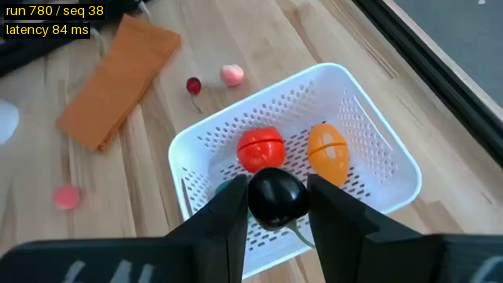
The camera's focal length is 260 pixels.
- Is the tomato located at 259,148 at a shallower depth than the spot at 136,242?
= No.
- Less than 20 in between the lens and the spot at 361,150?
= Yes.
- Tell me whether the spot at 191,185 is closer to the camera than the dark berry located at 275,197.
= No.
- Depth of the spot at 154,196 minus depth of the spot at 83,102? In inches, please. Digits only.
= -3.3
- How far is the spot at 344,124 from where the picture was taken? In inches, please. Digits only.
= 11.7
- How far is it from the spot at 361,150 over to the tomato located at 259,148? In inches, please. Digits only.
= 4.4
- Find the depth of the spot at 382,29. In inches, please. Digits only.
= 13.8
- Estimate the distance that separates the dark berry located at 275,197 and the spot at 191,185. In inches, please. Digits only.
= 7.2
